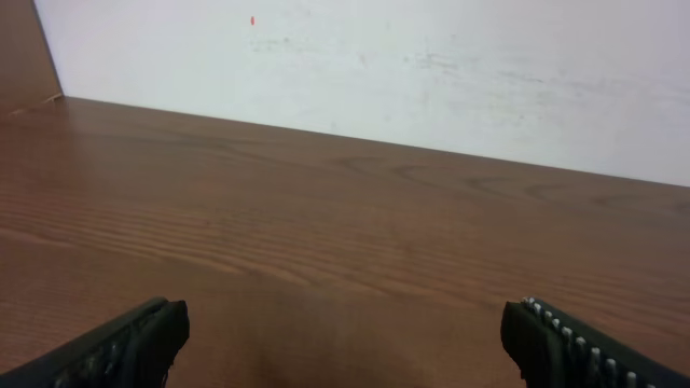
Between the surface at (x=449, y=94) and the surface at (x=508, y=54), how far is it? Approximately 102 mm
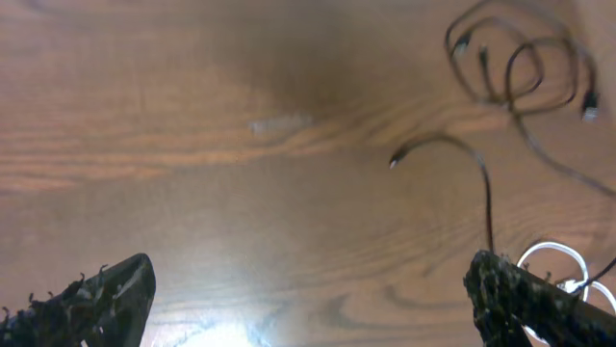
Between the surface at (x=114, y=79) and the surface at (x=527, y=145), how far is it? Approximately 569 mm
